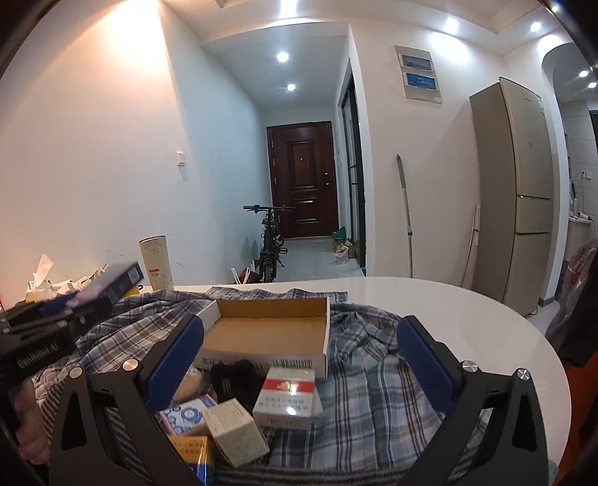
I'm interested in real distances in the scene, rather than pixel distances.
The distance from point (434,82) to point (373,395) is 6.7 ft.
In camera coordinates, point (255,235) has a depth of 10.3 ft.
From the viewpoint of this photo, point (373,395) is 0.8 ft away.
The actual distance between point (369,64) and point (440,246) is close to 4.9 ft.
